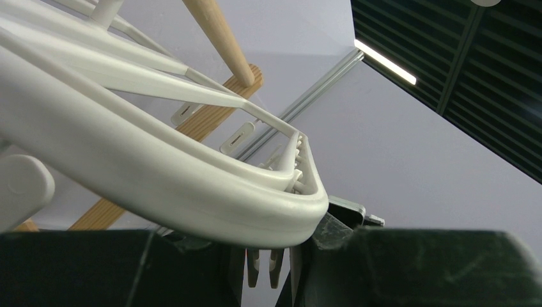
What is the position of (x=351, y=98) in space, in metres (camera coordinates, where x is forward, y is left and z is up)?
(0.917, -0.270, 0.190)

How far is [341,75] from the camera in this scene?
0.965m

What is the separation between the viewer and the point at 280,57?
773mm

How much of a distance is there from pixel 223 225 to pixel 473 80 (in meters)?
3.057

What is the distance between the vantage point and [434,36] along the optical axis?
7.923 ft

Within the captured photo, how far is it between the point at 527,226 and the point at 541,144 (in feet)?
8.119

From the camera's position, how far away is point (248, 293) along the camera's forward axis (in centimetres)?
77.3

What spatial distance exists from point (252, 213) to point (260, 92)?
0.772 meters

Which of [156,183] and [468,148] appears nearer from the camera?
[156,183]

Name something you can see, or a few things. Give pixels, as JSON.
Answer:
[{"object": "hanger", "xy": [160, 185]}]

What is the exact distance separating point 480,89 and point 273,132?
96.27 inches

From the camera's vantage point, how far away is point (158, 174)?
6.3cm

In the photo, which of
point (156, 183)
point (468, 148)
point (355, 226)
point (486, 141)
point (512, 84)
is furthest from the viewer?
point (486, 141)

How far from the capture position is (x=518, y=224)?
0.623 m

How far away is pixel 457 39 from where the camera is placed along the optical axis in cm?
226.7

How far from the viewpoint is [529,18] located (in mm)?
1853

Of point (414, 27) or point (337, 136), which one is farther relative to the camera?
point (414, 27)

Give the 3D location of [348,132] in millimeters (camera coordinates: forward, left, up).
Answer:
(867, -243, 71)
